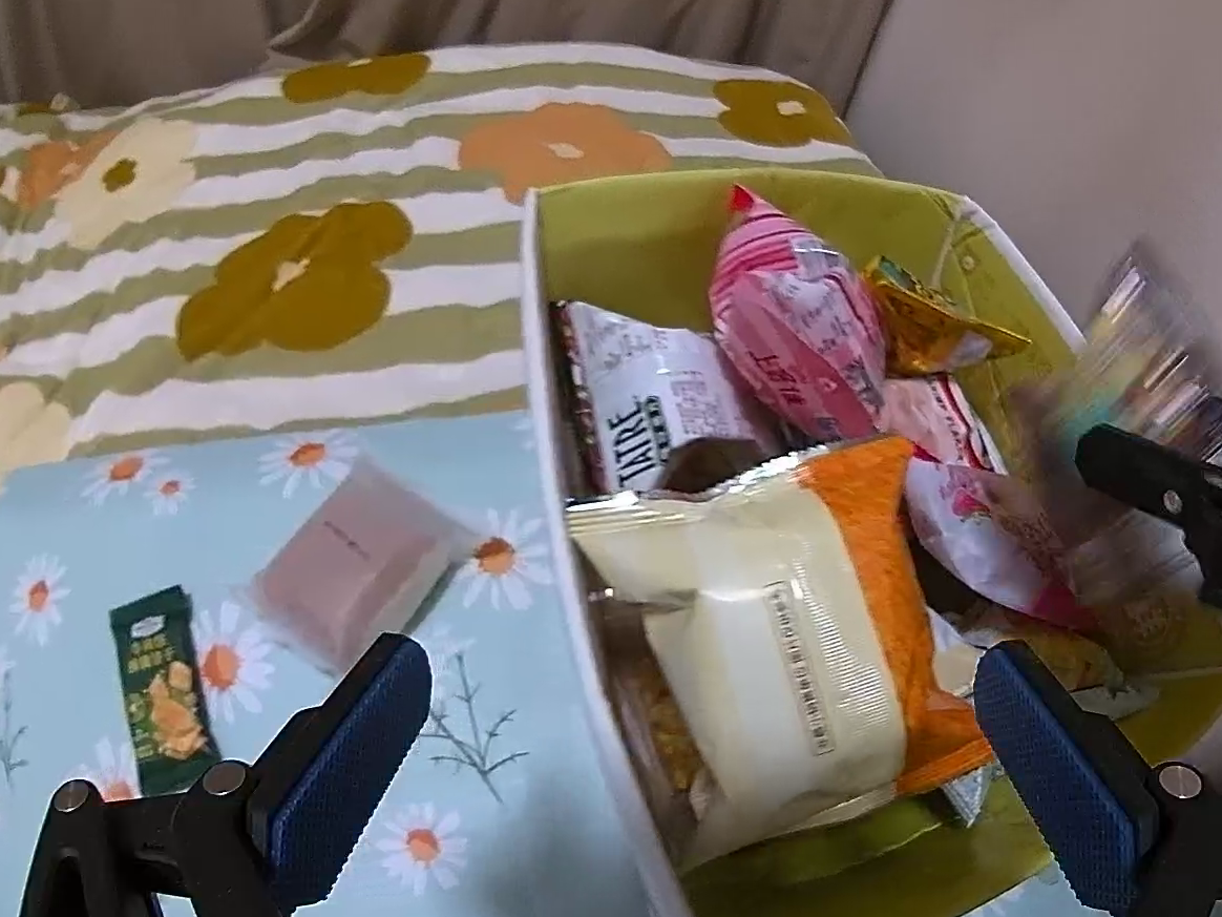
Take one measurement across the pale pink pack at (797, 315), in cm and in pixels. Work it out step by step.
Physical span ~ 6.4 cm
Endpoints: (732, 362), (856, 273)
Span in the image = sqrt((856 - 732)**2 + (362 - 273)**2) = 153 px
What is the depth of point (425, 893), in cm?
20.4
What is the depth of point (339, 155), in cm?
73.4
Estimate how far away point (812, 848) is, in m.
0.225
